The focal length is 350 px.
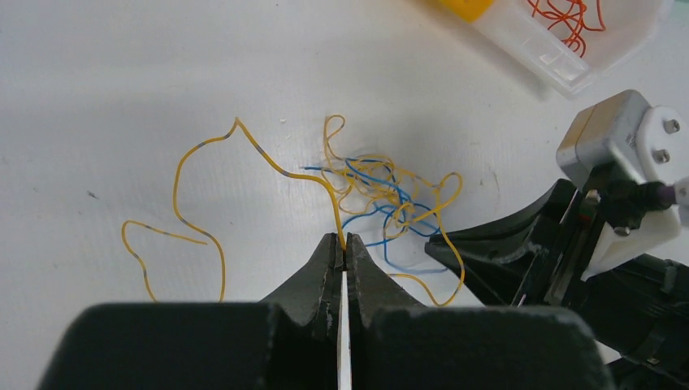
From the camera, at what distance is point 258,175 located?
25.0 centimetres

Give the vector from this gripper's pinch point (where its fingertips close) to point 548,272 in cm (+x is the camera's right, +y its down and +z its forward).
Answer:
(9.8, 1.8, 2.1)

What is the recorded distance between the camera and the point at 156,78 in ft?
0.737

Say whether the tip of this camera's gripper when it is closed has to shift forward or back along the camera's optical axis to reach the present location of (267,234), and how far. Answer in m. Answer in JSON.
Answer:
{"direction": "forward", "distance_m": 0.107}

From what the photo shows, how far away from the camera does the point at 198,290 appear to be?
0.802 ft

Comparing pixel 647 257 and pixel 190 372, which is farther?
pixel 647 257

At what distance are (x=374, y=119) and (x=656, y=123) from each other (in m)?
0.177

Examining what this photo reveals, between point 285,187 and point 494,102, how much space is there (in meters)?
0.196

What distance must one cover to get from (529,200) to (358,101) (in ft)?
0.618

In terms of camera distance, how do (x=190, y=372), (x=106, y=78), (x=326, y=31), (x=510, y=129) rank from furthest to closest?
(x=510, y=129) → (x=326, y=31) → (x=106, y=78) → (x=190, y=372)

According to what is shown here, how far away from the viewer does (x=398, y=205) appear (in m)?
0.287

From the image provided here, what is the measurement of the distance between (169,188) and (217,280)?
2.80 inches

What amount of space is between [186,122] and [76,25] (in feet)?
0.265

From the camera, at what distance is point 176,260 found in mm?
238

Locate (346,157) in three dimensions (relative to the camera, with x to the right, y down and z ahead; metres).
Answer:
(-0.002, -0.031, 0.269)

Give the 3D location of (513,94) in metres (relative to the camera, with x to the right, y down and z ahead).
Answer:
(0.146, -0.092, 0.312)

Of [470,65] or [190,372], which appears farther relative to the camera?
[470,65]

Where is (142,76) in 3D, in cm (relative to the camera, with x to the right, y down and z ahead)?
(-13.2, -7.7, 22.2)

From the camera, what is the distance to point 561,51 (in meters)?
0.275

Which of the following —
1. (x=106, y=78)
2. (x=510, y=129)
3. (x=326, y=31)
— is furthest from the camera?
(x=510, y=129)

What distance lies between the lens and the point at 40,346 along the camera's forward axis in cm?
21.8

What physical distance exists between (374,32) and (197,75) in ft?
0.436

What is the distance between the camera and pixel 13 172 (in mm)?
206

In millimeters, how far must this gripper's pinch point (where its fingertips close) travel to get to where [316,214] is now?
119

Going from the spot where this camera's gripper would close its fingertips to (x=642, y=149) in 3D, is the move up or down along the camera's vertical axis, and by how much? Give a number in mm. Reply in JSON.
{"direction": "up", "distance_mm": 36}

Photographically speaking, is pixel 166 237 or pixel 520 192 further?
pixel 520 192

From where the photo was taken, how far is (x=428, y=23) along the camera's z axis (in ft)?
0.920
